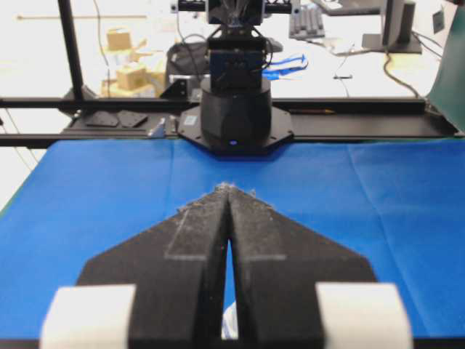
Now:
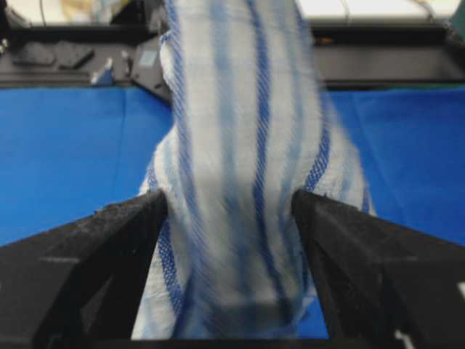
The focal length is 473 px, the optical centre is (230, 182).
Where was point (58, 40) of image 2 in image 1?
[120, 110]
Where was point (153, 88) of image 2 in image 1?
[195, 139]
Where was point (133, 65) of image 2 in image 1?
[179, 124]
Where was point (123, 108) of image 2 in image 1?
[172, 153]
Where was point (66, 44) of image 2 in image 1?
[126, 112]
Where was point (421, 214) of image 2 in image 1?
[397, 220]
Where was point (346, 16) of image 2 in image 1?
[348, 96]
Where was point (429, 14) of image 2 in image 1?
[416, 95]
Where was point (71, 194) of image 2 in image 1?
[135, 204]
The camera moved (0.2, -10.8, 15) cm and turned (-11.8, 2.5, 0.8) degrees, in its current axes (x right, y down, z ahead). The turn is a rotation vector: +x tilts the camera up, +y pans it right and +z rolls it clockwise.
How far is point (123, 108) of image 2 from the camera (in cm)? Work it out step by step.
Match in image 1: (172, 153)
Lens distortion: small
Corrected for the turn = (172, 153) rotated by (11.8, -2.5, -0.8) degrees = (147, 53)
Shift in y = 53 - 108 = -55 px
Pixels from centre = 53 - 182 = -129 px
Depth = (focal length * move down - pixels from centre * move ahead) / shift = (473 * (-10.8) - (-129) * 15) / (-55) = (-5108.4 - (-1935)) / (-55) = -3173.4 / (-55) = 57.7 cm
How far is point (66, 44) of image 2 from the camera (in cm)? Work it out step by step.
Match in image 1: (126, 112)
Lens distortion: small
Corrected for the turn = (126, 112) rotated by (11.8, -2.5, -0.8) degrees = (96, 8)
Shift in y = 8 - 44 = -36 px
Pixels from centre = 8 - 182 = -174 px
Depth = (focal length * move down - pixels from centre * move ahead) / shift = (473 * (-10.8) - (-174) * 15) / (-36) = (-5108.4 - (-2610)) / (-36) = -2498.4 / (-36) = 69.4 cm
